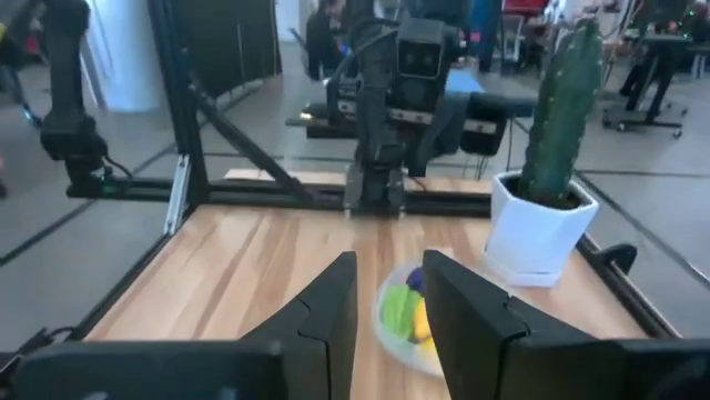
Between pixel (262, 252) and pixel (412, 351), the nearer to the camera turns out to be pixel (412, 351).
The depth of the tupperware at (402, 311) is 0.439 m.
In this image, the depth of pixel (632, 20) is roughly 4.028 m.
Comparing pixel (85, 121) and pixel (48, 232), the smaller distance from the camera belongs to pixel (85, 121).
The Euclidean distance from the tupperware at (402, 311) to pixel (632, 20) measures 5.208 m.
Given pixel (683, 121) and pixel (456, 340), the farther one from the lens is pixel (683, 121).
Pixel (412, 351) and pixel (262, 252) are 0.313 m apart.
